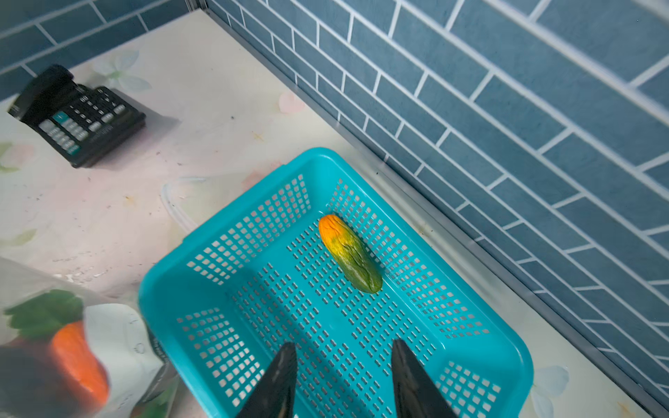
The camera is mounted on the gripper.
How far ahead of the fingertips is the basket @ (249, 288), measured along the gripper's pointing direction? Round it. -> Around 20 centimeters to go.
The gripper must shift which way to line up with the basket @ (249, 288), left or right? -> It's left for the basket @ (249, 288).
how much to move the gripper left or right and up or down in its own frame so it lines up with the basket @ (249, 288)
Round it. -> Move the gripper 13 centimeters to the left and 15 centimeters down.
